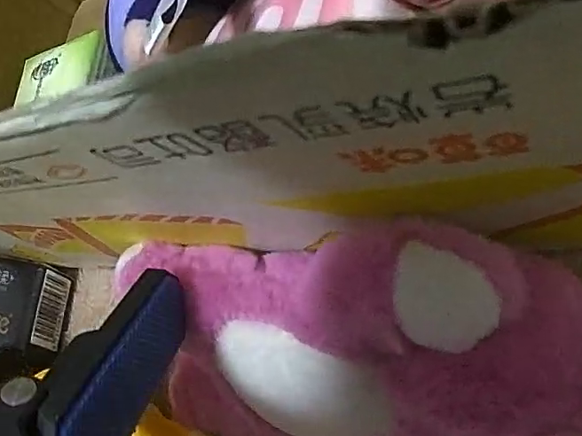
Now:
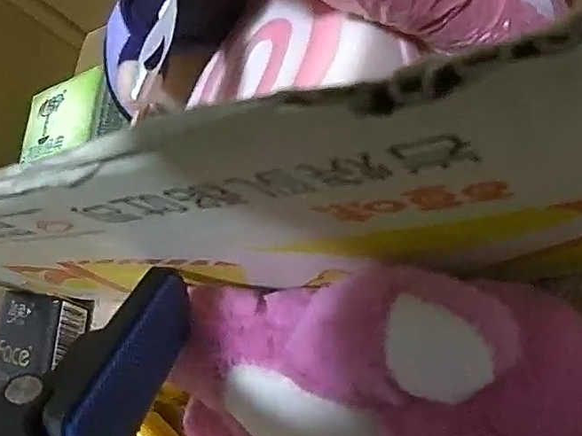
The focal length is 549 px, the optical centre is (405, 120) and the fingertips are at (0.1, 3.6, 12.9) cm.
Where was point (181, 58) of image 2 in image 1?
[190, 20]
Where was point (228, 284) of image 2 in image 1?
[227, 246]
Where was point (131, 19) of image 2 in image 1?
out of view
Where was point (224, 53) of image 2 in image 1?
[231, 18]
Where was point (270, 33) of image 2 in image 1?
out of view
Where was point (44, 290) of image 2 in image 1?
[31, 255]
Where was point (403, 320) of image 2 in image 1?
[412, 267]
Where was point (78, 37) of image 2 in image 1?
[72, 5]
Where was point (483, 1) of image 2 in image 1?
out of view
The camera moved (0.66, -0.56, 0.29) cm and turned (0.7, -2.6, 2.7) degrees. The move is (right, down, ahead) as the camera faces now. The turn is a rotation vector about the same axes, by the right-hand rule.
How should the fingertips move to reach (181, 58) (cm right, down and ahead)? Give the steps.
In image 1: (190, 20)
Lens distortion: noticeable, but triangulation still works here
Corrected for the turn = (190, 20) rotated by (-0.7, 2.6, -2.7) degrees = (214, 38)
Parallax in x = 214 − 181 = 33 px
Pixels from centre = 214 − 405 = -191 px
Depth = (focal length × move right − pixels from centre × move ahead) / parallax = (549 × 0.66 − (-191) × 0.29) / 33 = (362.34 − (-55.39)) / 33 = 417.73 / 33 = 12.7 cm
Right of the camera ≈ -5.5 cm
Down from the camera ≈ -1.5 cm
Offset = (right, down, depth) − fingertips = (-5.5, -1.5, 12.7) − (0.1, 3.6, 12.9) = (-5.6, -5.1, -0.2) cm
Between the fingers? no
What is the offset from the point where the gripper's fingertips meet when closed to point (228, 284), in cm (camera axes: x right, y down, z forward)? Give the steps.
In image 1: (227, 246)
Lens distortion: noticeable, but triangulation still works here
Corrected for the turn = (227, 246) rotated by (-0.7, 2.6, -2.7) degrees = (260, 259)
Parallax in x = 260 − 228 = 32 px
Pixels from centre = 260 − 405 = -145 px
Depth = (focal length × move right − pixels from centre × move ahead) / parallax = (549 × 0.66 − (-145) × 0.29) / 32 = (362.34 − (-42.05)) / 32 = 404.39 / 32 = 12.6 cm
Right of the camera ≈ -4.4 cm
Down from the camera ≈ 4.1 cm
Offset = (right, down, depth) − fingertips = (-4.4, 4.1, 12.6) − (0.1, 3.6, 12.9) = (-4.5, 0.5, -0.3) cm
Between the fingers? maybe
